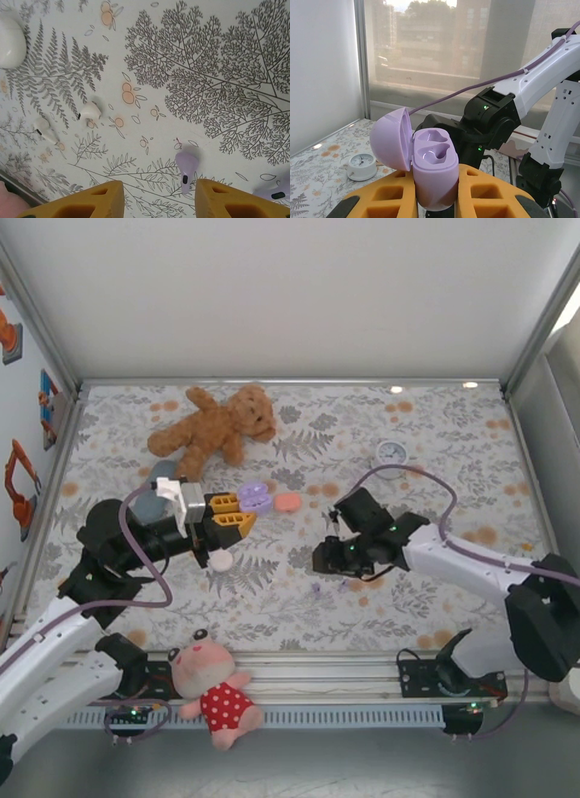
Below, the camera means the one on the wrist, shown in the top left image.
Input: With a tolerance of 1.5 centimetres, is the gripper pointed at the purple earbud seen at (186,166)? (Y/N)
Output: N
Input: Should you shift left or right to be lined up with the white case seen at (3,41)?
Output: Left
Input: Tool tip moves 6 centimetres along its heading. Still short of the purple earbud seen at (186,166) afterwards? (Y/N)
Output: N
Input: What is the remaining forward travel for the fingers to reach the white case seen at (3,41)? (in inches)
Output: 5.7 inches
